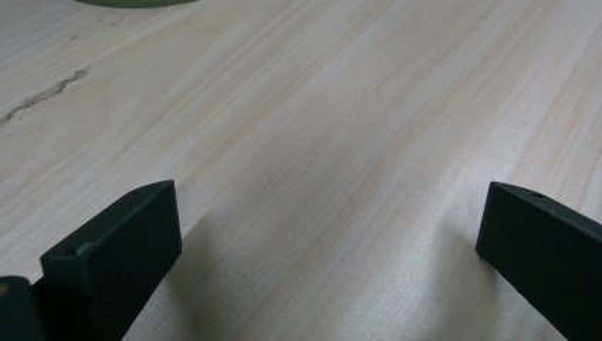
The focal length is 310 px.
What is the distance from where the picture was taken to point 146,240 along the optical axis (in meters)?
0.069

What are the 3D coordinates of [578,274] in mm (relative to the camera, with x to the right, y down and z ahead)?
(56, 21, 62)

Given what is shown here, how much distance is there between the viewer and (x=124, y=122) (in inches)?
4.77

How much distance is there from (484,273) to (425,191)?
1.23 inches

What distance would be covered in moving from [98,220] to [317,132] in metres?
0.078

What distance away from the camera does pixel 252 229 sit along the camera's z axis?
0.103 m

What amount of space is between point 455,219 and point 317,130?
58 millimetres

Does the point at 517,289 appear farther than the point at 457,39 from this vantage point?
No

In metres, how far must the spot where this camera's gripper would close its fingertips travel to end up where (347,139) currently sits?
0.021

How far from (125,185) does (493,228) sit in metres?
0.118

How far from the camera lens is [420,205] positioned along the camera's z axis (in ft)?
0.348

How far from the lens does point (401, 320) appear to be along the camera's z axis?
0.296 ft

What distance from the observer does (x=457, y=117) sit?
0.402ft

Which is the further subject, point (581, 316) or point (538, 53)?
point (538, 53)

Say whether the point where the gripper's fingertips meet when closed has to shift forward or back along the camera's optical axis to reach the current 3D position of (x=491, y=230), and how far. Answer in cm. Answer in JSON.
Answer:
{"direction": "back", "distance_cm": 3.1}

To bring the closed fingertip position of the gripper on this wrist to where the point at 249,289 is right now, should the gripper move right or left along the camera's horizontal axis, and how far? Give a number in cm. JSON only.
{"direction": "left", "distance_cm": 2.6}

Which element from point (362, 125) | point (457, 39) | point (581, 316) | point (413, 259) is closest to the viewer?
point (581, 316)

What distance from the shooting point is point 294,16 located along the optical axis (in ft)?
0.487

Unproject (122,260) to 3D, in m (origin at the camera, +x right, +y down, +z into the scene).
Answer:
(-0.036, 0.018, 0.061)

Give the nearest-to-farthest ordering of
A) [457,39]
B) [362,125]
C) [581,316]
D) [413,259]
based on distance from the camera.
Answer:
1. [581,316]
2. [413,259]
3. [362,125]
4. [457,39]

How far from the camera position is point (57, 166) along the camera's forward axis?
0.113 m

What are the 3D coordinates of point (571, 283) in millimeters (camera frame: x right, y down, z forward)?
(56, 23, 63)

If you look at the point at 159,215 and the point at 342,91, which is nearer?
the point at 159,215

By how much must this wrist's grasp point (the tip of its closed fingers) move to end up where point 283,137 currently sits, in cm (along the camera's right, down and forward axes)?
(-1.6, -2.0, 0.5)

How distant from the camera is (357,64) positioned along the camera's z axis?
135 mm

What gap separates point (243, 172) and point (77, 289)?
6.5cm

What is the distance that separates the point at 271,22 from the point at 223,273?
11.5cm
